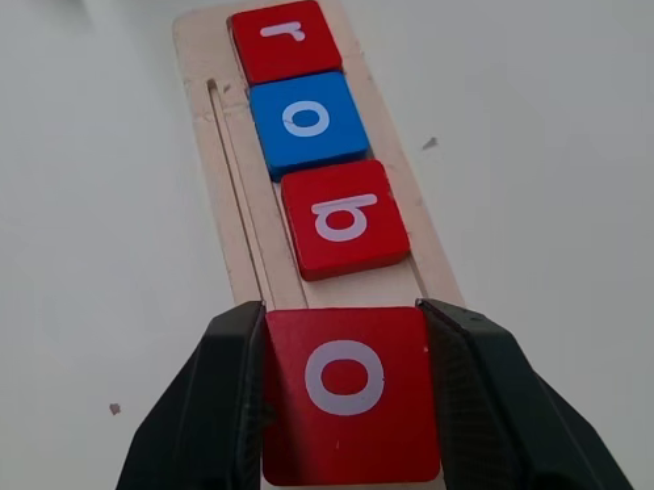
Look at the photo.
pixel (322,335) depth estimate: 0.096 meters
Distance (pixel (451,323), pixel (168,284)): 0.088 meters
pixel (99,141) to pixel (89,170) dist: 0.011 meters
